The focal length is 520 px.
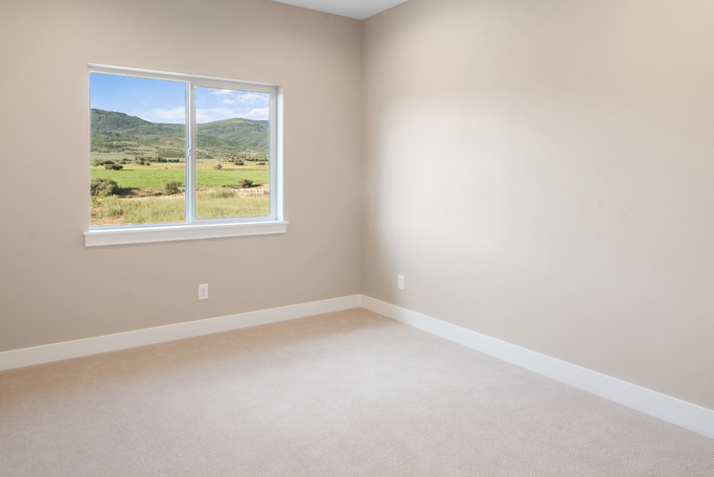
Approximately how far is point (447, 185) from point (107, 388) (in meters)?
2.58

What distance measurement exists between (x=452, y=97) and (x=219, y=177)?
1.96m

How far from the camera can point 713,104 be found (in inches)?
93.9

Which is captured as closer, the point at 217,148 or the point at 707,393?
the point at 707,393

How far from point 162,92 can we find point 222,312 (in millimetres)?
1741

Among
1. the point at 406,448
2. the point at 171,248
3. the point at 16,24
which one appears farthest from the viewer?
the point at 171,248

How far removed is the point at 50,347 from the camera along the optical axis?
3508 millimetres

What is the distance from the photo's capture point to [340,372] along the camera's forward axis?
10.9ft

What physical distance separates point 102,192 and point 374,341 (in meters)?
2.22

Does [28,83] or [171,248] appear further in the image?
[171,248]

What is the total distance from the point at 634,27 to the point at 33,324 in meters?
3.98

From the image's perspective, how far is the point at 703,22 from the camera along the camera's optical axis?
239 cm

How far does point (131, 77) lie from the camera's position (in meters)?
3.76

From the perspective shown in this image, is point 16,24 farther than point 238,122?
No

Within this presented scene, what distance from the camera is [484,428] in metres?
2.63

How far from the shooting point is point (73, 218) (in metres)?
3.53

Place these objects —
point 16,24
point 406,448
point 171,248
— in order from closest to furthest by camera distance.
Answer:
point 406,448 < point 16,24 < point 171,248

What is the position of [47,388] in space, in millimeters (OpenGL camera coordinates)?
(-1758, -841, -3104)

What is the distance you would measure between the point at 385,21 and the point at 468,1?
982mm

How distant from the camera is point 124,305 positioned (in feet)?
12.3

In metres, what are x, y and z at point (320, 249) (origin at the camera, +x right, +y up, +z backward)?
(-0.32, -0.08, -4.62)

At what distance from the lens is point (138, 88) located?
3810mm

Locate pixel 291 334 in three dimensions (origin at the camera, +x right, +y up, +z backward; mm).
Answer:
(-500, -718, -4087)
